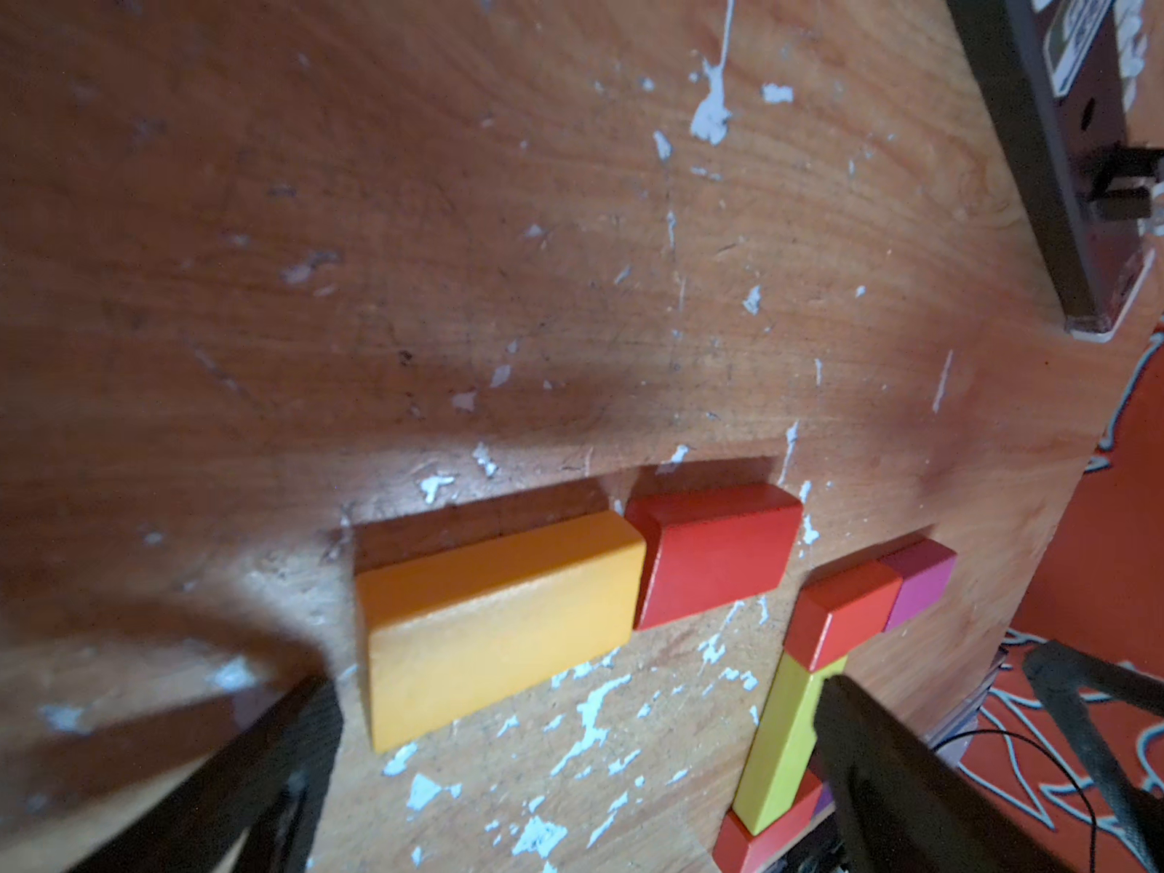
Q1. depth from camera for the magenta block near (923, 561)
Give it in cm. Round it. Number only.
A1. 24

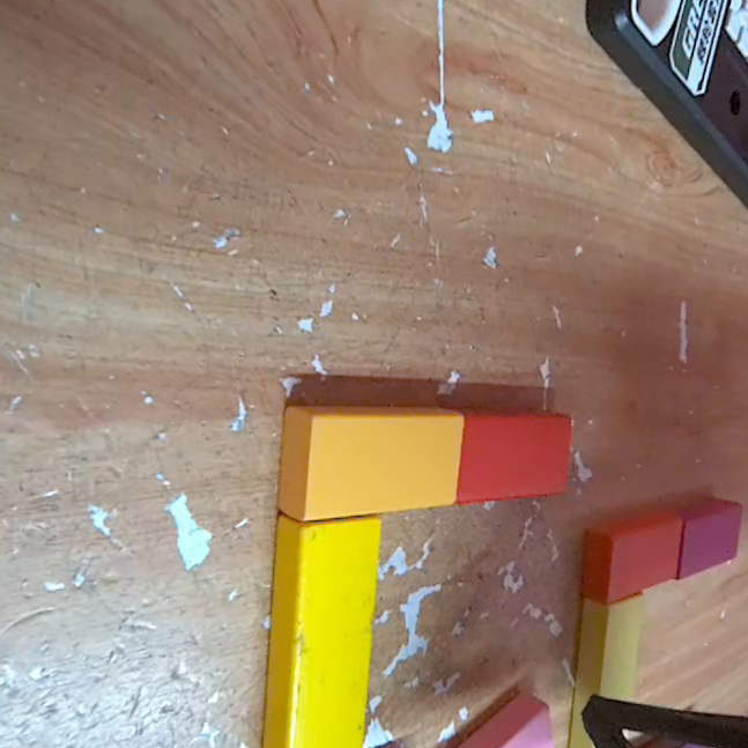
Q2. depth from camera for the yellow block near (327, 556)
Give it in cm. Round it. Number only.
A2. 23

